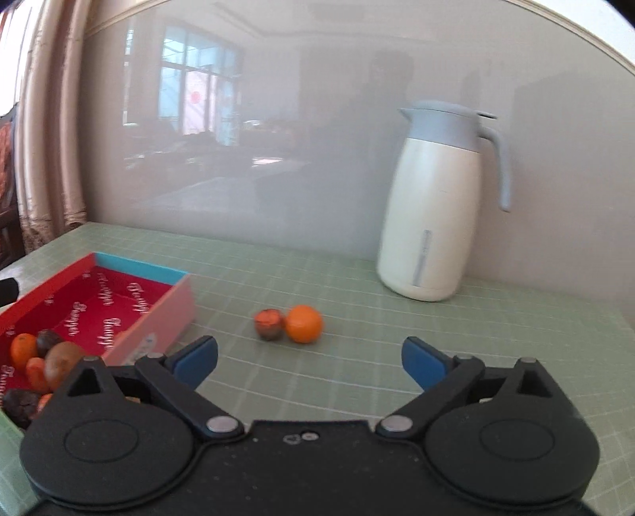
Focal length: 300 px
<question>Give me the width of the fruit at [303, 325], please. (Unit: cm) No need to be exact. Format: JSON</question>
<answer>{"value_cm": 4}</answer>
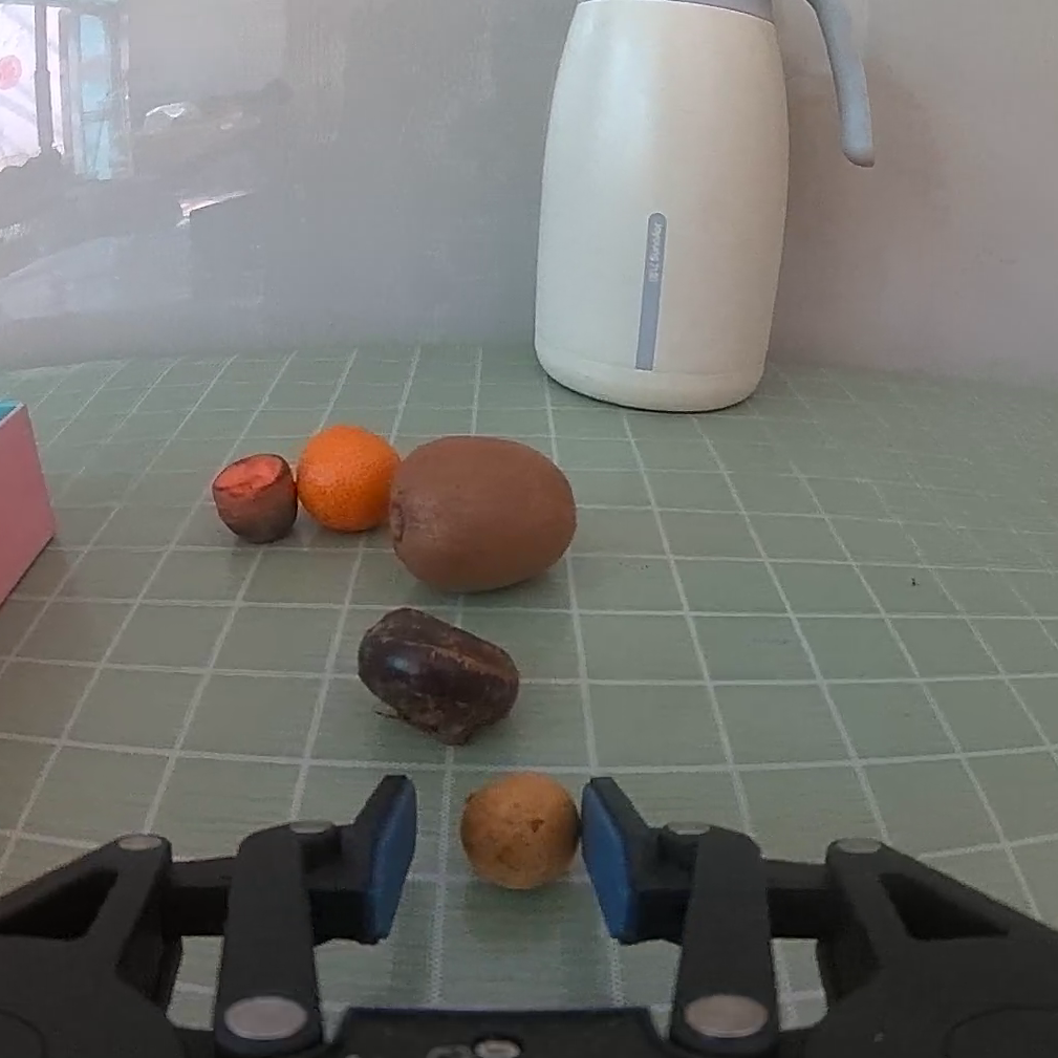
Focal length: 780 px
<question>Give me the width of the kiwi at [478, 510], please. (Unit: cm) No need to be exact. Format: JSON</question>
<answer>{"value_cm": 6}</answer>
